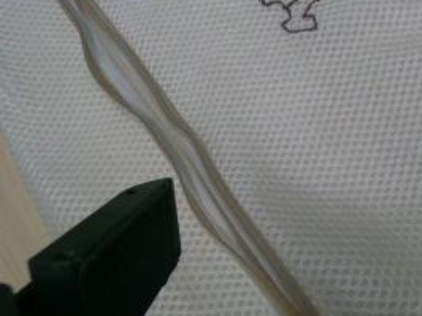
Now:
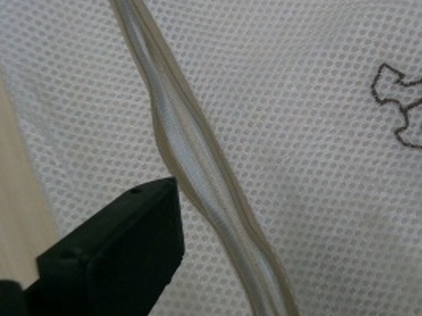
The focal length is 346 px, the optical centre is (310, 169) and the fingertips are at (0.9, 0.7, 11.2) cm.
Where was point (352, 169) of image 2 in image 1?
[250, 56]
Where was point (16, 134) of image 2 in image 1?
out of view
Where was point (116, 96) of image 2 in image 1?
[53, 42]
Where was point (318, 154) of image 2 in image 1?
[220, 52]
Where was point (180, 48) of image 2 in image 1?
out of view
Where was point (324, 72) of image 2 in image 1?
out of view
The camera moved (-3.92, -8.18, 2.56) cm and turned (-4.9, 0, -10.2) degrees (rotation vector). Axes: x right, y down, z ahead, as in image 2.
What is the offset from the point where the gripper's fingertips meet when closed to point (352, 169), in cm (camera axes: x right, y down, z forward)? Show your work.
In image 1: (250, 56)
Lens distortion: small
Corrected for the turn = (250, 56) rotated by (4.9, 0, 10.2) degrees = (272, 13)
Disparity in y = 13 - 169 = -156 px
Pixels from centre = 13 - 169 = -156 px
Depth = (focal length · move down - pixels from centre · move ahead) / disparity = (346 · (-8.18) - (-156) · 2.56) / (-156) = (-2830.28 - (-399.36)) / (-156) = -2430.92 / (-156) = 15.6 cm
Right of the camera = (x - centre x) · depth / focal length = (352 - 310) · 15.6 / 346 = 1.9 cm
Down from the camera = (y - centre y) · depth / focal length = (169 - 169) · 15.6 / 346 = 0.0 cm
From the fingertips = (right, down, depth) - fingertips = (1.9, 0.0, 15.6) - (0.9, 0.7, 11.2) = (1.0, -0.7, 4.4) cm
Is that point where the fingertips would close? no
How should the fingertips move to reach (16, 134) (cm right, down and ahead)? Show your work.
In image 1: out of view, so can't triangulate
Depth by eye ≈ 17.3 cm
Right of the camera ≈ -14.9 cm
Down from the camera ≈ -1.8 cm
From the fingertips = (right, down, depth) - fingertips = (-14.9, -1.8, 17.3) - (0.9, 0.7, 11.2) = (-15.8, -2.5, 6.1) cm
Is that point where the fingertips would close? no
